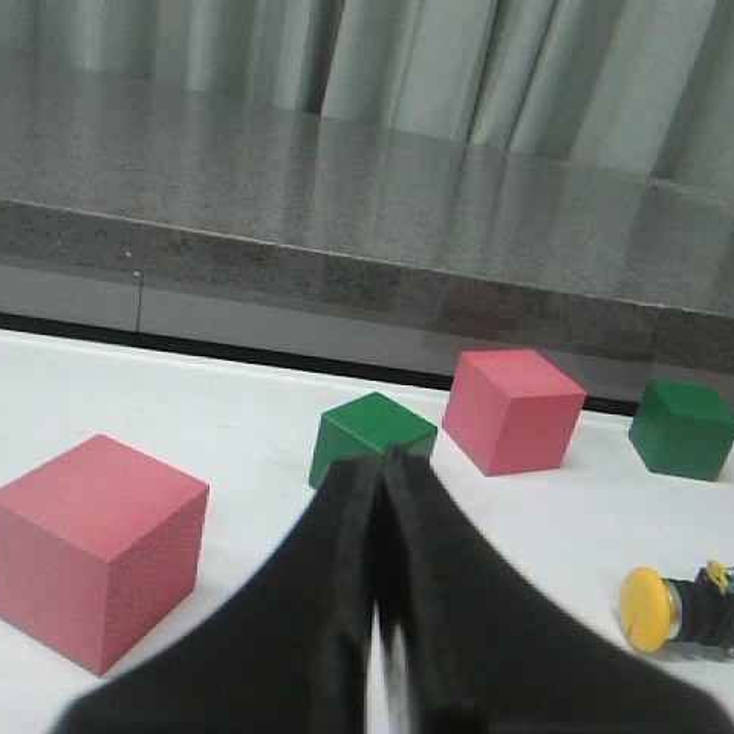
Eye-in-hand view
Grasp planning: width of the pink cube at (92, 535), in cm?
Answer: 9.0 cm
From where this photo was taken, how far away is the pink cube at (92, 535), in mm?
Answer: 285 mm
